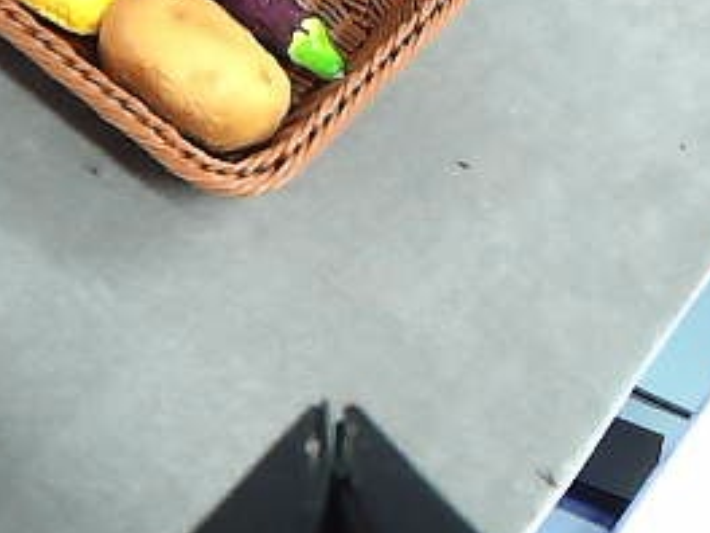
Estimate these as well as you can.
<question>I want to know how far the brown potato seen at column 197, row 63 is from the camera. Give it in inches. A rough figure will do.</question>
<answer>21 inches</answer>
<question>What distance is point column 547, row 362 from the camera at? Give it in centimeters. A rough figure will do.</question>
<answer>57 centimeters</answer>
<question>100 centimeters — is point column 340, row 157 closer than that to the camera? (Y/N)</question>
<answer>Y</answer>
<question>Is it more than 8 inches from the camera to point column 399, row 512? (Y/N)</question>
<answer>N</answer>
